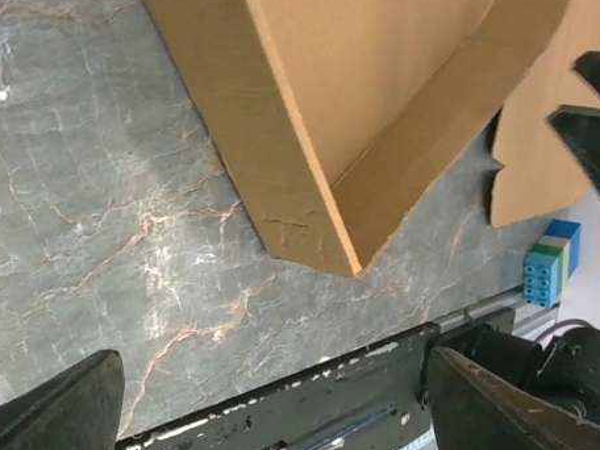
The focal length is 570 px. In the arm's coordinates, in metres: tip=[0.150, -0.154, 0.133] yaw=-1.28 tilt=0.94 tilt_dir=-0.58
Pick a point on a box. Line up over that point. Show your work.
Box: at (354, 69)
Spot straight below the gripper: (47, 265)
Offset right in the image ≈ 0.204 m
Offset up in the image ≈ 0.080 m
Image right, in the arm's axes = (cos(yaw), sin(yaw)) = (cos(-1.28), sin(-1.28)) = (0.287, -0.958)
Image up, in the arm's axes = (-sin(yaw), cos(yaw)) = (0.958, 0.287)
Move = offset right · image right + offset up · image up = 0.204 · (0.287, -0.958) + 0.080 · (0.958, 0.287) = (0.135, -0.172) m
Goal = tip + move = (0.150, -0.154) + (0.135, -0.172) = (0.285, -0.326) m
Length of the move = √(0.135² + (-0.172)²) = 0.219 m
Lined up to begin with (within 0.02 m)? 0.219 ≥ 0.02, so no
